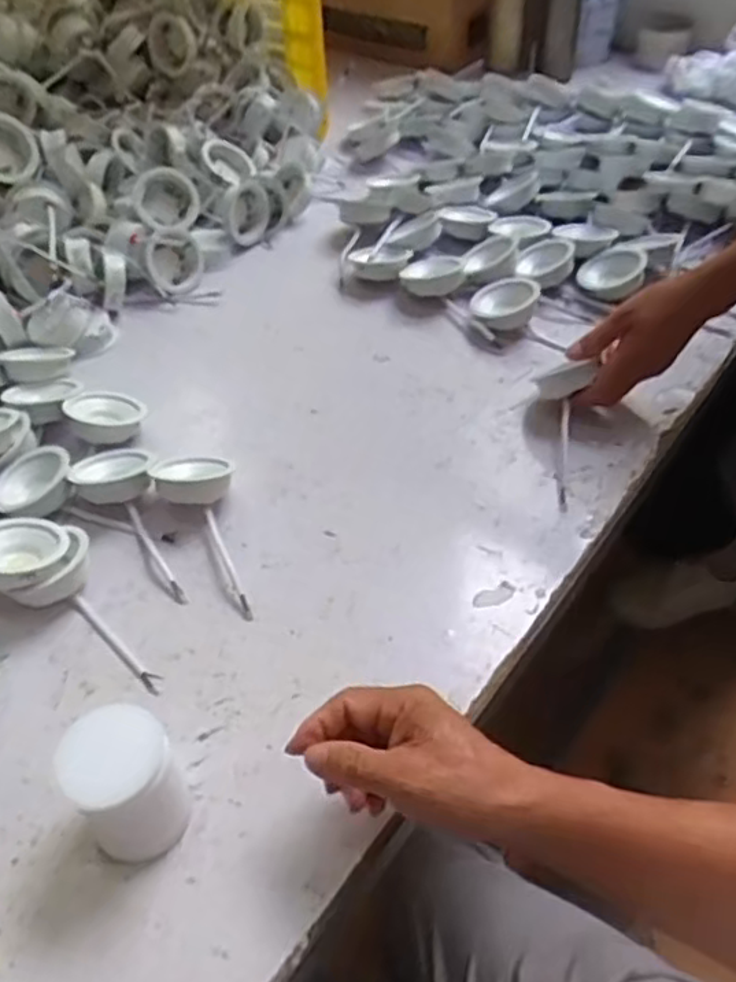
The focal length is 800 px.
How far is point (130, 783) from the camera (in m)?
0.435
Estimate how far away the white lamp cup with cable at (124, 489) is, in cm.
64.2
